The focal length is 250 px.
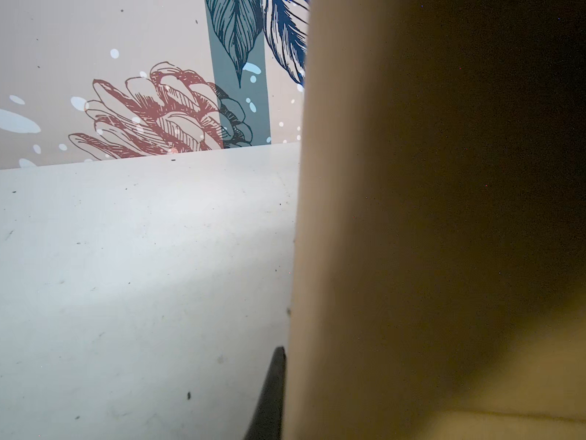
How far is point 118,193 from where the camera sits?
28.7 centimetres

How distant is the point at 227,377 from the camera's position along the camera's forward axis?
14.6 cm

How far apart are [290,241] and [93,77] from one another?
357mm

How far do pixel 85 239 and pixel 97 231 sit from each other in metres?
0.013

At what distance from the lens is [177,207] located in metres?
0.272

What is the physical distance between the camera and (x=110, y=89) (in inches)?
13.84

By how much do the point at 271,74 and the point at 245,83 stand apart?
4.5cm

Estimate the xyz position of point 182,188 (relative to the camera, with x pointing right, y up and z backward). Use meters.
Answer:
(-0.136, 0.037, -0.303)

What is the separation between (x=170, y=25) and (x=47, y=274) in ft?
1.076

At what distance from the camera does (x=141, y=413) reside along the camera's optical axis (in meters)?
0.131

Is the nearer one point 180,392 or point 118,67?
point 180,392

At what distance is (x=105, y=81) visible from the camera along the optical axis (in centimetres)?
34.5

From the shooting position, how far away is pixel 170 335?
164mm

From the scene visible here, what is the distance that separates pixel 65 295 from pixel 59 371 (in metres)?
0.059

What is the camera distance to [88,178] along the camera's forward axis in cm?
31.1

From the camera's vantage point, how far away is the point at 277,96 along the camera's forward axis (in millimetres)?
434

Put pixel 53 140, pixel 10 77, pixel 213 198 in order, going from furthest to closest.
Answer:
pixel 53 140
pixel 10 77
pixel 213 198

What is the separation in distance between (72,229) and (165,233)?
0.291ft

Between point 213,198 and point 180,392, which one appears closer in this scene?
point 180,392

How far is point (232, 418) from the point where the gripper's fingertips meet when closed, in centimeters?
6.8

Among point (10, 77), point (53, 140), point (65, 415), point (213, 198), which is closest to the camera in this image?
point (65, 415)

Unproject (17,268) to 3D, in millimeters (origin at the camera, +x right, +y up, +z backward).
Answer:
(-224, -37, -200)

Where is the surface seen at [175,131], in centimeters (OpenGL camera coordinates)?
(-19.5, 13.7, -40.6)

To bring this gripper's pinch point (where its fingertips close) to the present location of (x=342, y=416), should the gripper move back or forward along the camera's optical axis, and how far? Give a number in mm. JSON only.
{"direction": "back", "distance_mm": 26}

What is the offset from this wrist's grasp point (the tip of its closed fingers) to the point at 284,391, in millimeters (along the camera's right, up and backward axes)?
(-2, 3, 24)

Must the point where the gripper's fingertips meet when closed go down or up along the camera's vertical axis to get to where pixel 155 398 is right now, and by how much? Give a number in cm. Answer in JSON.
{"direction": "down", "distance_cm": 4.3}
